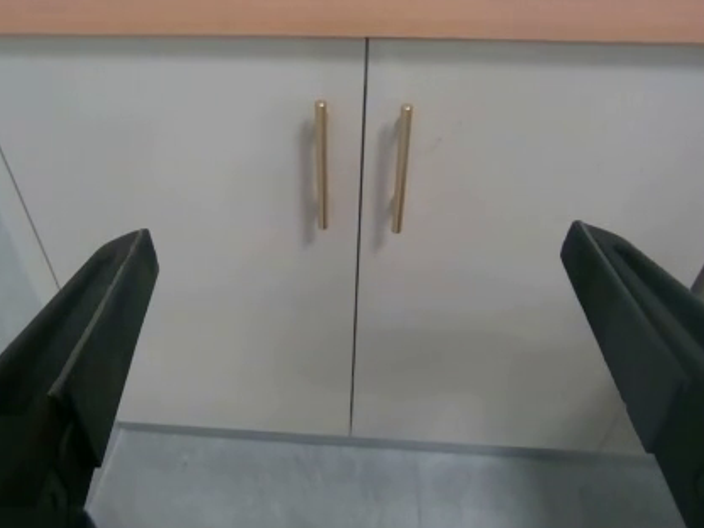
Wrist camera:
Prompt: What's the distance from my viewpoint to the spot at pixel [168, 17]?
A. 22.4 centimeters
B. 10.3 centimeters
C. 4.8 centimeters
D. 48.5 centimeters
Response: D

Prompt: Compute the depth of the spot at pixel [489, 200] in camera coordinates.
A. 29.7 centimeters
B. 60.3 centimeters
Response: B

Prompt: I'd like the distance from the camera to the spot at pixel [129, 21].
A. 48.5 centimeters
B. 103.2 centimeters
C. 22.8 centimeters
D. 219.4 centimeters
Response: A

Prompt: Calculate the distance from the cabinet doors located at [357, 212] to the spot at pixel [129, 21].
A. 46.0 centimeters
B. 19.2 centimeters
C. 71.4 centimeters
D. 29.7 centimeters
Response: D

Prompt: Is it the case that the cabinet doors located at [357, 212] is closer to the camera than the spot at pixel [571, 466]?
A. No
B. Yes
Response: B

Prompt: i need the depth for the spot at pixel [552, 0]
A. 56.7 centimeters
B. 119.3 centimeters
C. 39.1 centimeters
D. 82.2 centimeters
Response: A

